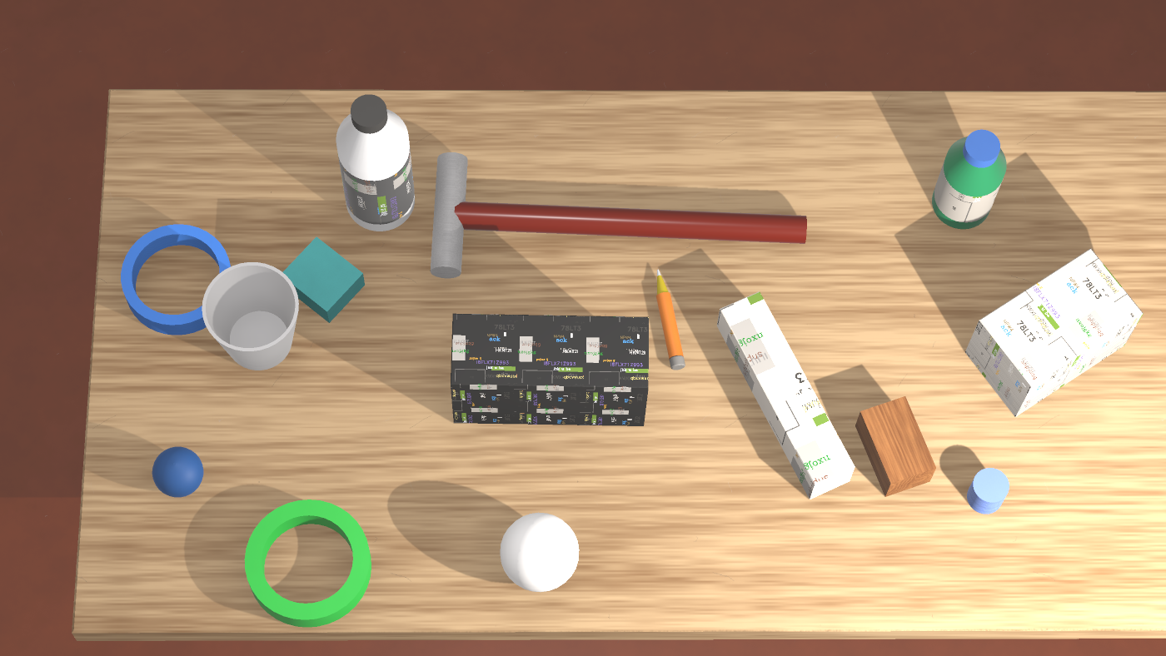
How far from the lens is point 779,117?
230.6 cm

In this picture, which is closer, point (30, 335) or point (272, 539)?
point (272, 539)

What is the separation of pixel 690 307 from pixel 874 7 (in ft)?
3.050

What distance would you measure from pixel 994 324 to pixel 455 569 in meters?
0.499

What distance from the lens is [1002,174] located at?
219.6 cm

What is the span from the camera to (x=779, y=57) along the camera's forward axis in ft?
9.924

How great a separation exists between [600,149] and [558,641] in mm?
685

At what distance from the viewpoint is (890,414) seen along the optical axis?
2163 mm

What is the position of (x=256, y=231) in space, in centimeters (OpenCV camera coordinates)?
(-28.8, -8.5, 225.5)

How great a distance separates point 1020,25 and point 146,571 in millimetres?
1391

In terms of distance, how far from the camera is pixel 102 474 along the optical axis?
216.9 cm

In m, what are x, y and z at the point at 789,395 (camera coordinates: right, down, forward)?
(0.175, 0.058, 2.163)

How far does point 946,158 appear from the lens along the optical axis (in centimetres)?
220.3

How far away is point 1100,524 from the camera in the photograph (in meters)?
2.169

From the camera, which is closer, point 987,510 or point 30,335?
point 987,510

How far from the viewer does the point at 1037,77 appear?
3022mm
